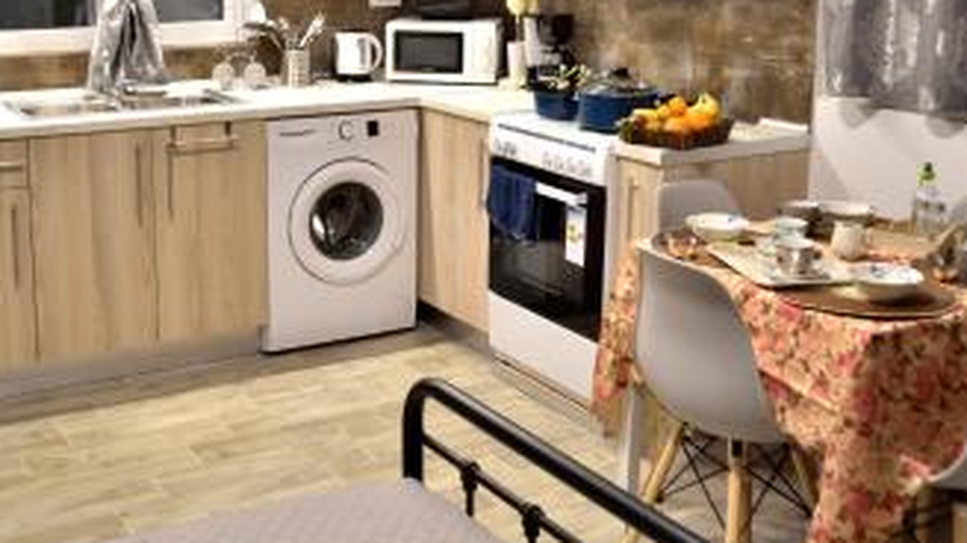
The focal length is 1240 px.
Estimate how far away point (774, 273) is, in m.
2.678
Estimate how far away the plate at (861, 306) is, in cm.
249.4
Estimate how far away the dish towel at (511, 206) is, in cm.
387.3
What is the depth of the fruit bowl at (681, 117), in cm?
343.6
